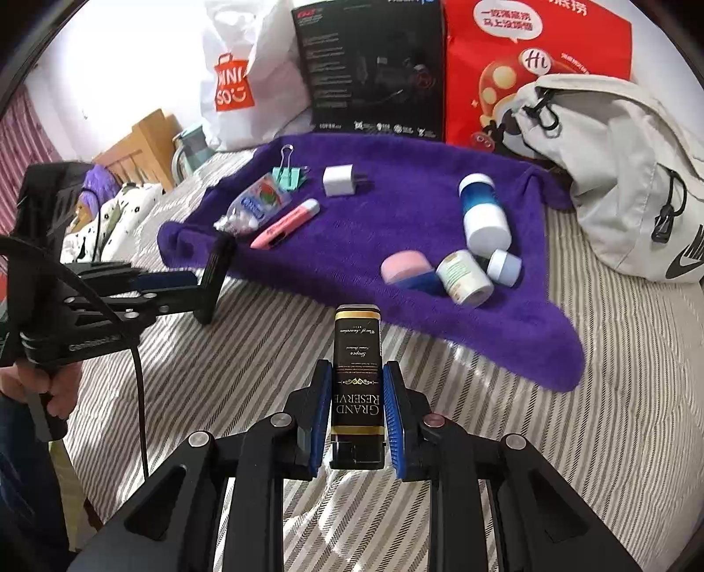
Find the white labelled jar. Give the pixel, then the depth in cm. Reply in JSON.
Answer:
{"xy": [463, 276], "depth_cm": 16.1}

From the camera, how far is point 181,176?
0.46 meters

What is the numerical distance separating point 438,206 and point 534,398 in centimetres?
18.7

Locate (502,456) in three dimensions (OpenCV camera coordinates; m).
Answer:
(0.043, 0.046, 0.062)

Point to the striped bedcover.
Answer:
(572,440)

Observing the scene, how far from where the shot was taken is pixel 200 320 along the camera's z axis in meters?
0.20

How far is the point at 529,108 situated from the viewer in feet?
0.55

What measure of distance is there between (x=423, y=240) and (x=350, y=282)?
0.09 meters

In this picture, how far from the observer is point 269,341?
0.621 feet

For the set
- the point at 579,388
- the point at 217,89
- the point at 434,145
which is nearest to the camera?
the point at 579,388

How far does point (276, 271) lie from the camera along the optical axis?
0.624 ft

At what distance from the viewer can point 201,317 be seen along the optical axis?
19.7cm

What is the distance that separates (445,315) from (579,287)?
5.80 inches

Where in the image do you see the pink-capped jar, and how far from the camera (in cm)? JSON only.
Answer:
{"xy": [406, 268], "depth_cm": 18.0}

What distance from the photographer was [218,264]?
18.6 cm

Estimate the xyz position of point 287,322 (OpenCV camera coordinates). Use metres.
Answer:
(-0.053, 0.017, 0.197)

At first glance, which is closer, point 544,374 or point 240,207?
point 544,374

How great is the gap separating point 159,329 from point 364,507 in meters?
0.23

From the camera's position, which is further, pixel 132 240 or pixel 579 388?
pixel 132 240

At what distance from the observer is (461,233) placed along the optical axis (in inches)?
8.52
